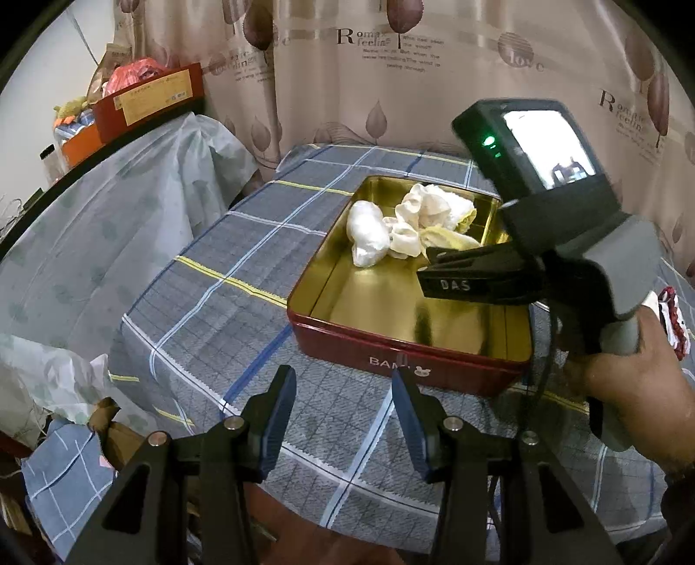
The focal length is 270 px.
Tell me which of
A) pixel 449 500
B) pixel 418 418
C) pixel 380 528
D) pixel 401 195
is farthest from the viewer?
pixel 401 195

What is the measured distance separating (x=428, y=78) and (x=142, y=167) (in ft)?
2.332

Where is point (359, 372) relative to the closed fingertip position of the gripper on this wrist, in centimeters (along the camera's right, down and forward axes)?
(1.2, 2.0, 6.6)

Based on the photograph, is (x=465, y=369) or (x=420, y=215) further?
(x=420, y=215)

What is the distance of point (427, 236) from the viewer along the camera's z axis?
24.5cm

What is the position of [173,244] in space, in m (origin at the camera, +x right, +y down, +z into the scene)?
(-0.474, -0.155, 0.628)

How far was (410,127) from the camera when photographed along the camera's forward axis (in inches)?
18.38

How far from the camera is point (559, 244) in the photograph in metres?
0.079

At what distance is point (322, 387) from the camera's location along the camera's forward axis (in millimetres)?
189

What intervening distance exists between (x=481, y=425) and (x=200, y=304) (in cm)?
27.5

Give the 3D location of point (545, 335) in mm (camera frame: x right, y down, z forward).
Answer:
(191, 34, 197)

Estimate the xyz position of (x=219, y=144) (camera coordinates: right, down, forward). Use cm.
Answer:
(-37.7, -47.1, 65.1)

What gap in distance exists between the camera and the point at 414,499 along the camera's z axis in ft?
0.423

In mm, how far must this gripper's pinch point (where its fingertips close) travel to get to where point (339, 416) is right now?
63

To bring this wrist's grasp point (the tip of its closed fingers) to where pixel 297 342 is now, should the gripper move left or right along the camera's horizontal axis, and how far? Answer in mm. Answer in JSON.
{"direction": "left", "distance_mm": 35}

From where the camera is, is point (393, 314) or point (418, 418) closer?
point (418, 418)

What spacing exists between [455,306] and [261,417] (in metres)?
0.201

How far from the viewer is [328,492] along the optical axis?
0.454ft

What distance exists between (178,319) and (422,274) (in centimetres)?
23.4

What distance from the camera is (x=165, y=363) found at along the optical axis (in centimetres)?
19.9

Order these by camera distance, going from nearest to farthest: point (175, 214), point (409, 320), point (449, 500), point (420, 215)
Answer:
point (449, 500)
point (409, 320)
point (420, 215)
point (175, 214)

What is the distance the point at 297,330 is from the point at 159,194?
2.251 ft

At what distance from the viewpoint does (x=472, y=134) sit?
9.9 cm

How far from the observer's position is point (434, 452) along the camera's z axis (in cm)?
6.6

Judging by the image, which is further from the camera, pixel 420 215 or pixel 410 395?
pixel 420 215

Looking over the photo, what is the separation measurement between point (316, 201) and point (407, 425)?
1.130 ft

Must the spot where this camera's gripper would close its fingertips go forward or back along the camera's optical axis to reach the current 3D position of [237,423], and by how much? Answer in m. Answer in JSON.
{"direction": "back", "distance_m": 0.055}
